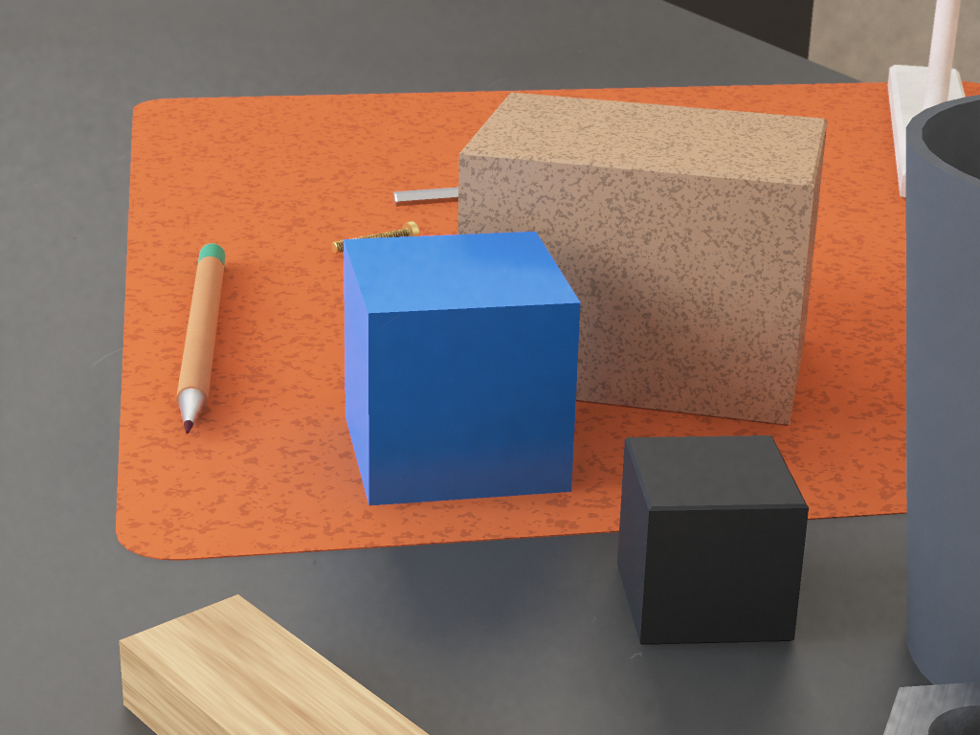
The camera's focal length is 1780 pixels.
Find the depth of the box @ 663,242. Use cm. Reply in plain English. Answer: I'd say 46 cm.
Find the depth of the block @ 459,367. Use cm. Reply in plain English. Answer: I'd say 42 cm.
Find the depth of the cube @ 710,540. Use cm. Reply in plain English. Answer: I'd say 37 cm.
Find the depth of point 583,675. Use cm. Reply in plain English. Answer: I'd say 36 cm.
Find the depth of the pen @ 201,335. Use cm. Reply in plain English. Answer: I'd say 50 cm.
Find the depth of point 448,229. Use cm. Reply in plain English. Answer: I'd say 61 cm.
